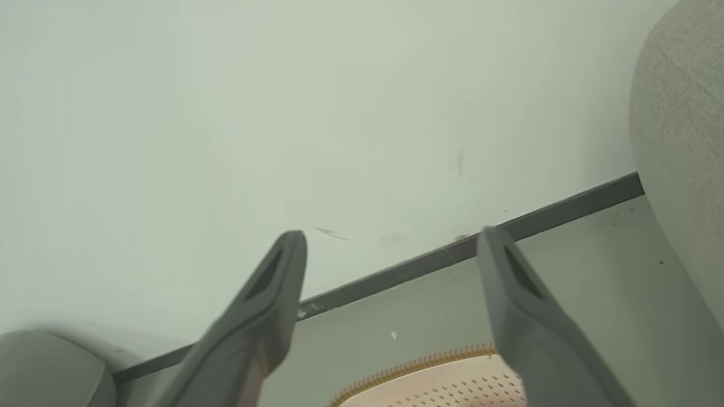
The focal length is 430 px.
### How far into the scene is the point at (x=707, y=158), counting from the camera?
0.263 m.

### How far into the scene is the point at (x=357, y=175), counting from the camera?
0.637 m.

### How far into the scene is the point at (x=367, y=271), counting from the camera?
0.779 m.

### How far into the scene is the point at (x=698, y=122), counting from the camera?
0.272 m.

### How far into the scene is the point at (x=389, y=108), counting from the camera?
0.562 m.

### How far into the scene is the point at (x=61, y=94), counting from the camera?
0.595 m.

